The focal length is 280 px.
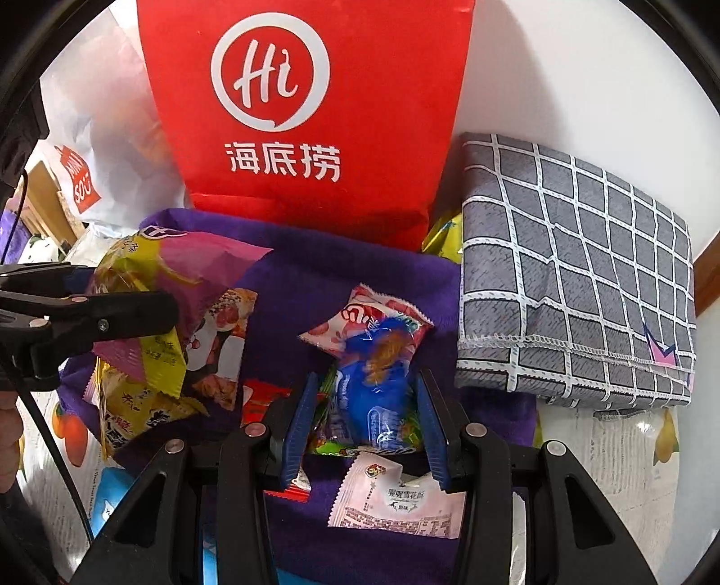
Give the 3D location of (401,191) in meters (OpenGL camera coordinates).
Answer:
(0.023, 0.076, -0.171)

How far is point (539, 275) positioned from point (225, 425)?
228 mm

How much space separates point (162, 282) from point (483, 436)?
13.6cm

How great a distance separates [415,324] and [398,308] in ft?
0.052

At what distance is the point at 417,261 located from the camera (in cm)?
19.2

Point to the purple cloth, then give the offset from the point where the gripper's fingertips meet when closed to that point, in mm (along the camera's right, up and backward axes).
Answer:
(288, 269), offset (-63, 66, -84)

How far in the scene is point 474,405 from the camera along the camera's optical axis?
0.501 feet

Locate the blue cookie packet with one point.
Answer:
[378, 386]

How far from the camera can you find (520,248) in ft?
0.542

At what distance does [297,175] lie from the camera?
17.5cm

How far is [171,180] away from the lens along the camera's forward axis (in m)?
0.211

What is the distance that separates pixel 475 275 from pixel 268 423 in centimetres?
14.1

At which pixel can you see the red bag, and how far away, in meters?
[311, 126], 0.140 meters

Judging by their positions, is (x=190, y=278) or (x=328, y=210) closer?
(x=190, y=278)

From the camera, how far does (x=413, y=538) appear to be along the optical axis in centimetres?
11.5

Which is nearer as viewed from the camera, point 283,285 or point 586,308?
point 586,308

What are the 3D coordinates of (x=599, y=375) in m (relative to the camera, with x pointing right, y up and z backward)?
(0.155, -0.045, -0.132)

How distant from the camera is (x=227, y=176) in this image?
18.7 cm

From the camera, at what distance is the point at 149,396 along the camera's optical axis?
0.353ft

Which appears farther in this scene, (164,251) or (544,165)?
(544,165)
